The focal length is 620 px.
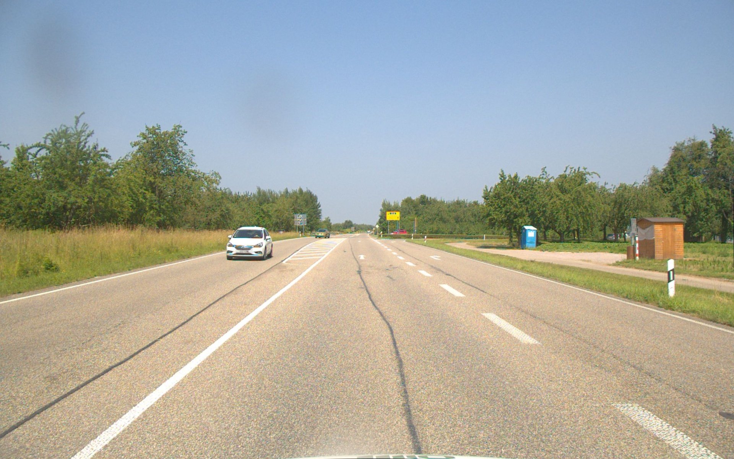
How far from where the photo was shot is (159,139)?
57.3 metres

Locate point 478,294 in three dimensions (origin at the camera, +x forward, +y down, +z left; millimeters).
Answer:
(14488, 1535, -2472)

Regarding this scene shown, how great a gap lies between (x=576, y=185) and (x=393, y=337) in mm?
72158

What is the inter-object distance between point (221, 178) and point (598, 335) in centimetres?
5530

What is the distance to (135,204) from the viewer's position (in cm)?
4919

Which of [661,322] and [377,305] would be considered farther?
[377,305]

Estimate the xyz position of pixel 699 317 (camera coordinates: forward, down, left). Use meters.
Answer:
(11.25, 1.59, -5.95)

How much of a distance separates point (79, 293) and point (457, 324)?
908 centimetres

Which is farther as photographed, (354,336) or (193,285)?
(193,285)

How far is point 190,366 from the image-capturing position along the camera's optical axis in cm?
673

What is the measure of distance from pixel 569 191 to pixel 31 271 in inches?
2340

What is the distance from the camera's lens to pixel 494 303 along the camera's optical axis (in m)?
12.7

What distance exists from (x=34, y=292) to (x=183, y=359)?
904cm

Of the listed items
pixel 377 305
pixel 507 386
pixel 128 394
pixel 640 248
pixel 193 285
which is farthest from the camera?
pixel 640 248

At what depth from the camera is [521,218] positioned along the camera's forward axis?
2510 inches

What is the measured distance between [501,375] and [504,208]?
59.5 meters

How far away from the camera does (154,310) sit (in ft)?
36.9

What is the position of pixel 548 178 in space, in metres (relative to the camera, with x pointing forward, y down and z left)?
(68.07, -4.91, -19.36)

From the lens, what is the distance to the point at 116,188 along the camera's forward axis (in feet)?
154

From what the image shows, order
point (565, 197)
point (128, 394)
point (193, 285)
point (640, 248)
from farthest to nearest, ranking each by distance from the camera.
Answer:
1. point (565, 197)
2. point (640, 248)
3. point (193, 285)
4. point (128, 394)

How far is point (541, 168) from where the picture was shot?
2668 inches

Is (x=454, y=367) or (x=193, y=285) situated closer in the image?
(x=454, y=367)

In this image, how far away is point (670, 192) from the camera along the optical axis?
73.7 metres
